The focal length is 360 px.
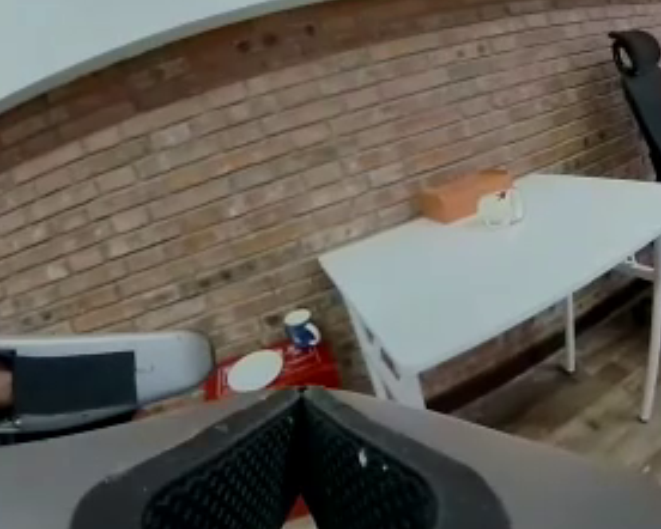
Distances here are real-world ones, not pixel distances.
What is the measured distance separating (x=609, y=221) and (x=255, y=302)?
2.970ft

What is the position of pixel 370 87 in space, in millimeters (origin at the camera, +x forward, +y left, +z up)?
(957, -120, 501)

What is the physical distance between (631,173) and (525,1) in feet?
2.779

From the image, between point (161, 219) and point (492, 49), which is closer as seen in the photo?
point (161, 219)

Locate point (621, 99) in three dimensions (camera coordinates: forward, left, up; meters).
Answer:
(1.190, -1.214, 0.633)

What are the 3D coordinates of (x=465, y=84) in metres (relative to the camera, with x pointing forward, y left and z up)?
(1.022, -0.433, 0.549)

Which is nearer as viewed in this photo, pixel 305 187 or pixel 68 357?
pixel 68 357

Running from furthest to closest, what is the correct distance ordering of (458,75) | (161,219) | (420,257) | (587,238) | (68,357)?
(458,75)
(161,219)
(420,257)
(587,238)
(68,357)

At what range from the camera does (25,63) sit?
605 millimetres

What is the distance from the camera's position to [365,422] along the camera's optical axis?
92mm

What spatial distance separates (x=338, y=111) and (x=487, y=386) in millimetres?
1121

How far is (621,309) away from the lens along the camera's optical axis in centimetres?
141.2

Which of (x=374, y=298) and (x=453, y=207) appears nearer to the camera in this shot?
(x=374, y=298)

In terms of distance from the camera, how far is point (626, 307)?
4.641 feet

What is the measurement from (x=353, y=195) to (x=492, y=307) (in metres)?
0.578

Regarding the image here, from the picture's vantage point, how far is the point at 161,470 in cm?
6.6

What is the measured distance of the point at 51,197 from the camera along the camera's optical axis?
829 mm

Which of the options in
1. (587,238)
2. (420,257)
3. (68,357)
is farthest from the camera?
(420,257)

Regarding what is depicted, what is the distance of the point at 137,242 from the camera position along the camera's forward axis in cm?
91.9

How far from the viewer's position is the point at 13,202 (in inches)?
31.59

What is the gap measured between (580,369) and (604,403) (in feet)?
0.602

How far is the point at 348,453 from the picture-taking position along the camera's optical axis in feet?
0.290

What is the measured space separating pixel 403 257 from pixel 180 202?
0.599 metres
